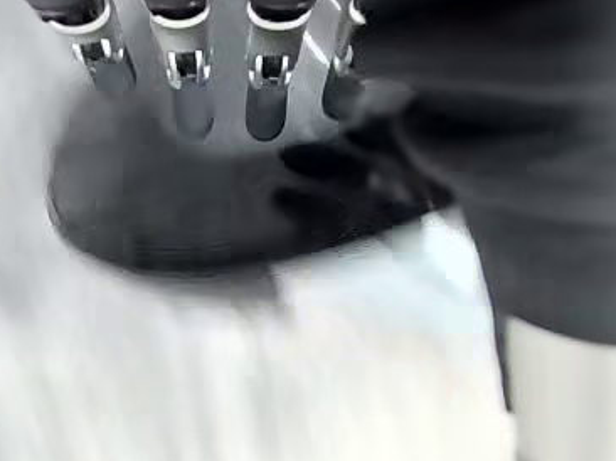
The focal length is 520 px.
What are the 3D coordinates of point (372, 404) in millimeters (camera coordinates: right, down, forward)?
(138, 385, 1207)

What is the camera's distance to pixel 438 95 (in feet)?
0.209

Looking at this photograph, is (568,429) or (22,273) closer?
(568,429)

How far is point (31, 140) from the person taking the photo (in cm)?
52.5

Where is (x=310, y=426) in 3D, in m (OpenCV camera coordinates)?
(0.001, 0.379, 1.041)

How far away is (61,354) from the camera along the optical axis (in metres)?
0.609

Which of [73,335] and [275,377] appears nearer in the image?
[73,335]

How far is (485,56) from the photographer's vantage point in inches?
2.22

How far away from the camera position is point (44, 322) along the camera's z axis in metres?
0.585

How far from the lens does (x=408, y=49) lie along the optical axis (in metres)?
0.062

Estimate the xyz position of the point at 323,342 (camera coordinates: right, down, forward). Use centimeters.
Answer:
(2.7, 21.3, 101.7)

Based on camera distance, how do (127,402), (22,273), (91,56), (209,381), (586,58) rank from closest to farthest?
(586,58) → (91,56) → (22,273) → (127,402) → (209,381)

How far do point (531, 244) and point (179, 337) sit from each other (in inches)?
28.50

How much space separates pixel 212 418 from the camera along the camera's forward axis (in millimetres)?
829

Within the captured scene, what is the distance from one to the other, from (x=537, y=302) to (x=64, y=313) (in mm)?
626

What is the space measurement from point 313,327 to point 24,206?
0.585 m

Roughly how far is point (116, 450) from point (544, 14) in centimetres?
77.9

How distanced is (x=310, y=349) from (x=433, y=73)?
956mm

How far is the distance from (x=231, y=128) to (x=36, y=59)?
1.348ft

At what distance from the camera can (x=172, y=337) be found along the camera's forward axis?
2.413 ft

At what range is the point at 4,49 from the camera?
1.591 ft

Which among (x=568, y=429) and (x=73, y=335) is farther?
(x=73, y=335)

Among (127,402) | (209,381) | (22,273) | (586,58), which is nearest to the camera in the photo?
(586,58)
